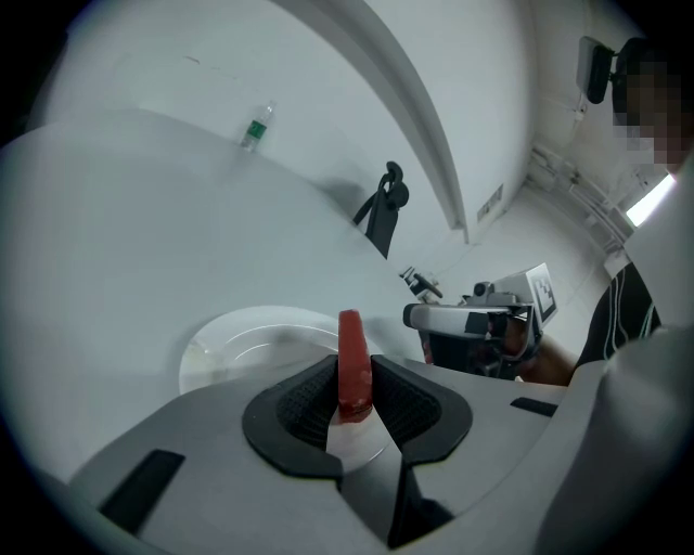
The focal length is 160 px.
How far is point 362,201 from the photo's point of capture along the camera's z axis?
104.0 cm

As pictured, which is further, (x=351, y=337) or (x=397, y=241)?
(x=397, y=241)

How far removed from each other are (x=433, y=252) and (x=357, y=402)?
8.043ft

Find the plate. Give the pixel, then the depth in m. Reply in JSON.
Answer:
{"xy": [233, 345], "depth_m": 0.088}

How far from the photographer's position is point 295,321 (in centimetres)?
13.2

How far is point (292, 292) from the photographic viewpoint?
6.68 inches

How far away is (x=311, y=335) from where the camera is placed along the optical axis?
0.137m

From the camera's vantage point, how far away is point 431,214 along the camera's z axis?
58.81 inches

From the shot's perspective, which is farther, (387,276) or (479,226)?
(479,226)

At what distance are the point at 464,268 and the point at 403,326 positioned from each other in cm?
263.9

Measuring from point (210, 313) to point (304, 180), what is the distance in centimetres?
79.6

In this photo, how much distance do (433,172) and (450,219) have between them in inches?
33.84

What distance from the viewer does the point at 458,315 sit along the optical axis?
0.129m

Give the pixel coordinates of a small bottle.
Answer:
(253,128)

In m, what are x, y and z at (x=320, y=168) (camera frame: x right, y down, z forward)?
(-0.152, -0.565, 0.754)

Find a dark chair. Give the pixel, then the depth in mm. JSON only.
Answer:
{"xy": [381, 208], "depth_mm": 659}

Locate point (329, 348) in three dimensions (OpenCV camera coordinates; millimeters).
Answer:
(-19, 65, 141)

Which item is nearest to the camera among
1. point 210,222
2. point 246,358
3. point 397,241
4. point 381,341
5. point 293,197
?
point 246,358

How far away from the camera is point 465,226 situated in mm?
1764

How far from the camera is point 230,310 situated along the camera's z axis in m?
0.108
